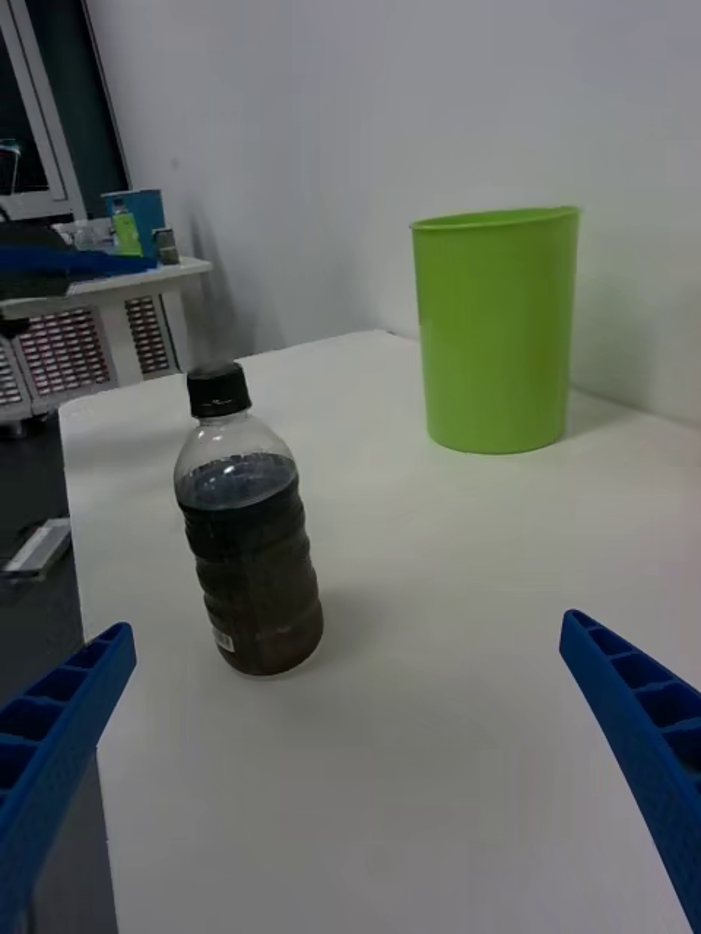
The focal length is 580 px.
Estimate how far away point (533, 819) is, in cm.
25.3
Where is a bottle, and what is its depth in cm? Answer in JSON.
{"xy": [241, 507], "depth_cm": 29.5}
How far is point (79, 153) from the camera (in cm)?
307.1
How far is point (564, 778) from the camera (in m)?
0.268
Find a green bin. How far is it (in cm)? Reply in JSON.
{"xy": [495, 313], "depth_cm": 52.5}
